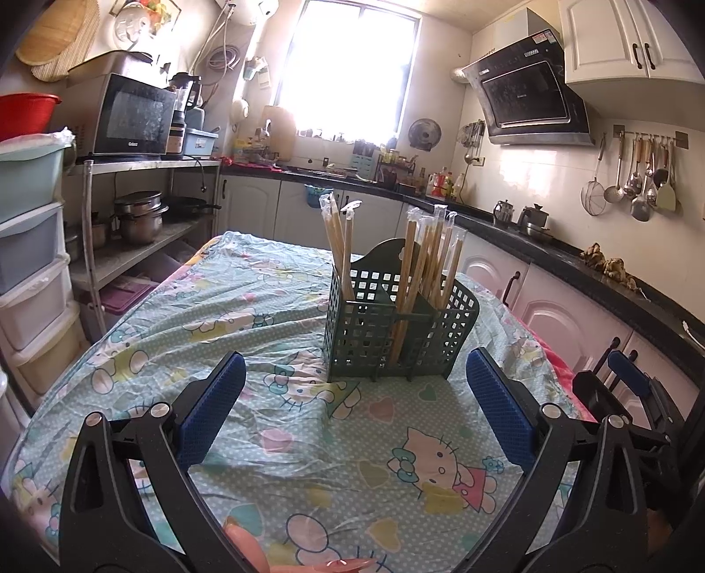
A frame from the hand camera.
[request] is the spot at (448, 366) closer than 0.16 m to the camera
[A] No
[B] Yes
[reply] [A] No
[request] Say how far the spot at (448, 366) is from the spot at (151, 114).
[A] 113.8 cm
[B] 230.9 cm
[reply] [A] 113.8 cm
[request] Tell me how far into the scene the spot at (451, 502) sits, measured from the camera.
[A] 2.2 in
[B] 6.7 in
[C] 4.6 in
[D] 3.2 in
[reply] [B] 6.7 in
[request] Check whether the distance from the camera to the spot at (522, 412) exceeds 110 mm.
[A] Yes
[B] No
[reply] [B] No
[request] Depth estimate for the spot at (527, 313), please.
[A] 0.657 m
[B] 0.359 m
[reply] [A] 0.657 m
